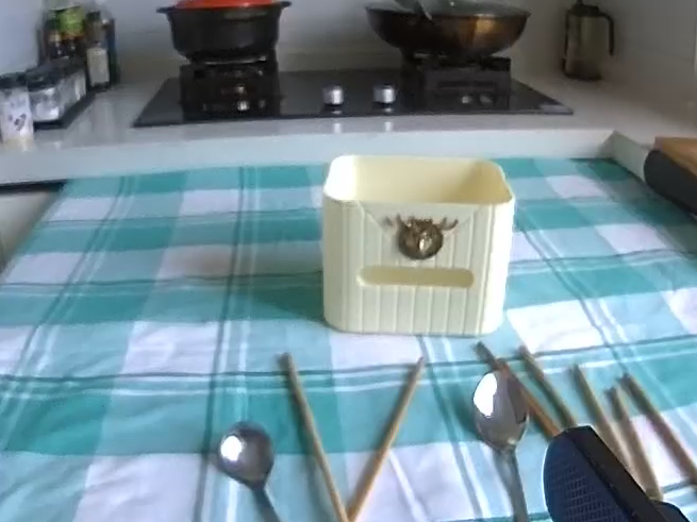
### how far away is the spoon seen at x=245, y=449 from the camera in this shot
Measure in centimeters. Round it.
42 cm.

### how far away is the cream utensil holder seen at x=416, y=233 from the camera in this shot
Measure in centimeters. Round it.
53 cm.

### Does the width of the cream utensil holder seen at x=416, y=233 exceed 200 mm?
No.

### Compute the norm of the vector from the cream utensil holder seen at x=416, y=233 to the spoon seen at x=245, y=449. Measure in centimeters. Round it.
22 cm.

